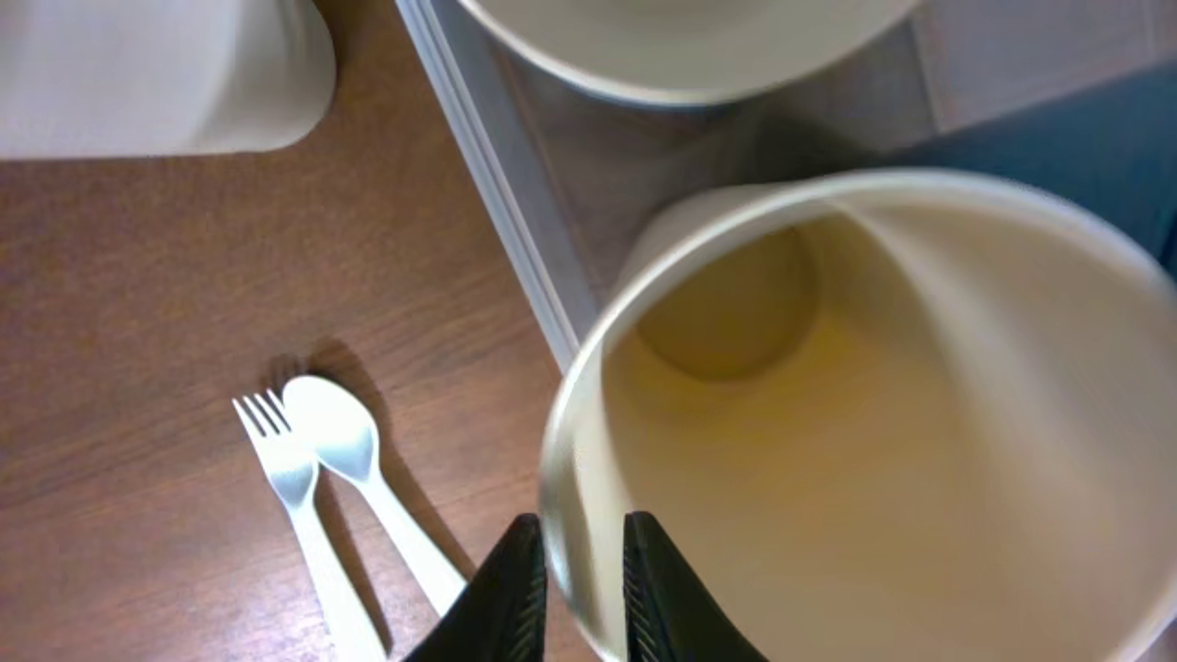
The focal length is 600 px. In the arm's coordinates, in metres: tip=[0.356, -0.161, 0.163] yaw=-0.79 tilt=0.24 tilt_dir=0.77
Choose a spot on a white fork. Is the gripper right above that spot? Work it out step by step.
White fork: pixel (284, 453)
Spot straight below the gripper: (588, 325)
Gap right in the image ~ -0.139 m
Gap up in the image ~ -0.061 m
Image right, in the arm's axes = (cos(yaw), sin(yaw)) = (cos(-0.79), sin(-0.79)) = (0.704, -0.710)
Image up, in the arm's axes = (-sin(yaw), cos(yaw)) = (0.710, 0.704)
Move = gap right * image right + gap up * image up = -0.139 * (0.704, -0.710) + (-0.061) * (0.710, 0.704) = (-0.141, 0.056) m
Target = tip + move = (0.356, -0.161) + (-0.141, 0.056) = (0.215, -0.105) m
Length of the move = sqrt((-0.141)**2 + 0.056**2) = 0.152 m
Lined up (within 0.02 m)? 0.152 >= 0.02, so no
